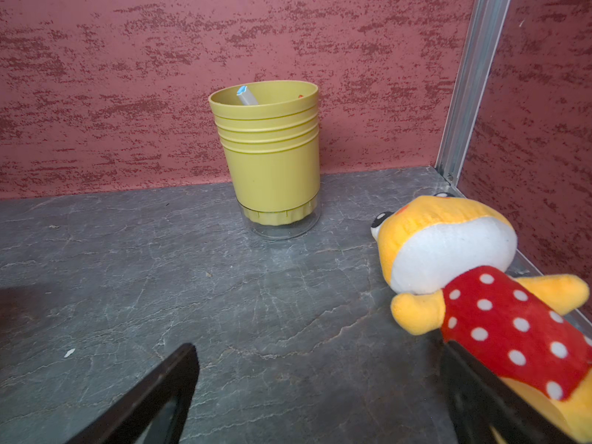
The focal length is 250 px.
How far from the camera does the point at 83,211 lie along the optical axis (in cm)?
42.6

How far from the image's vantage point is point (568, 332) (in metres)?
0.135

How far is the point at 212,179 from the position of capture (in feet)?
1.604

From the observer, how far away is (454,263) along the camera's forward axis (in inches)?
7.13

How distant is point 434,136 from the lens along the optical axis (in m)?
0.441

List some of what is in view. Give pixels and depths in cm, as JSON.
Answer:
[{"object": "plush toy", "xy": [503, 315], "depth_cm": 14.8}]

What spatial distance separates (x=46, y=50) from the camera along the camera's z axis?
374 mm

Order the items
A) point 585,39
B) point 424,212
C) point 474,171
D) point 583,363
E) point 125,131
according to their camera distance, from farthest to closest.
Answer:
point 125,131 → point 474,171 → point 585,39 → point 424,212 → point 583,363

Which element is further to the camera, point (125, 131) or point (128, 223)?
point (125, 131)

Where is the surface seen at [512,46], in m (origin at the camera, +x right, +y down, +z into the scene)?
(0.295, -0.223, 0.312)

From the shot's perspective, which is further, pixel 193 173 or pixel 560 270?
pixel 193 173

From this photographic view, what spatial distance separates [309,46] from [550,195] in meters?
0.369

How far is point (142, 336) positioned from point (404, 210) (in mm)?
263

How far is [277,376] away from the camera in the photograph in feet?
0.656

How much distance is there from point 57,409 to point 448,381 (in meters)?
0.267

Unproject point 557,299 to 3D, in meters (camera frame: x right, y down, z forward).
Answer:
(0.177, 0.049, 0.156)

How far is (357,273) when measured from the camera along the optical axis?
27.0 centimetres

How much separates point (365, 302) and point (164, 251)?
25.2 cm
